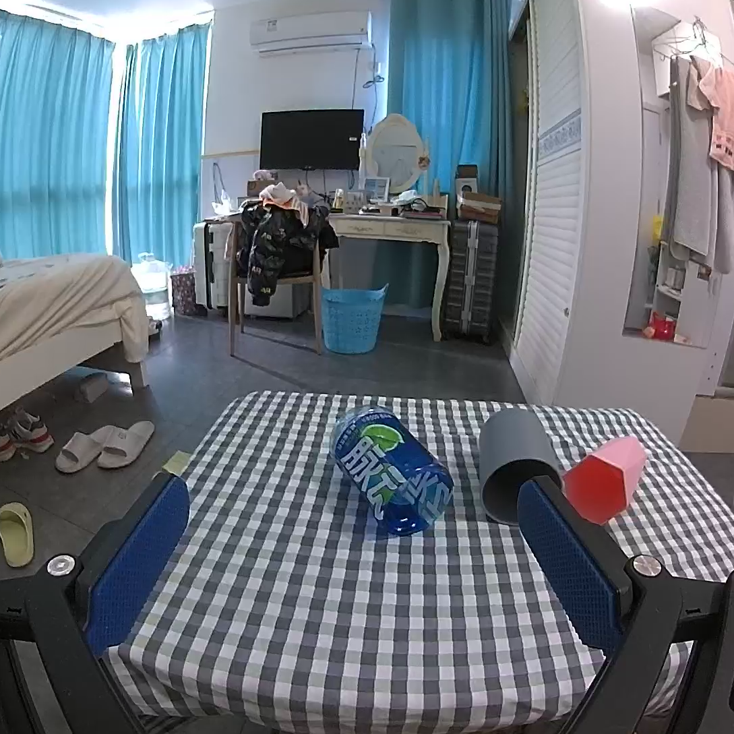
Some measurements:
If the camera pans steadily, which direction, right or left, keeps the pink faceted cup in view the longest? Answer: Right
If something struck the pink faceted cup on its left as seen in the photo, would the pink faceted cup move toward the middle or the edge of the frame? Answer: The edge
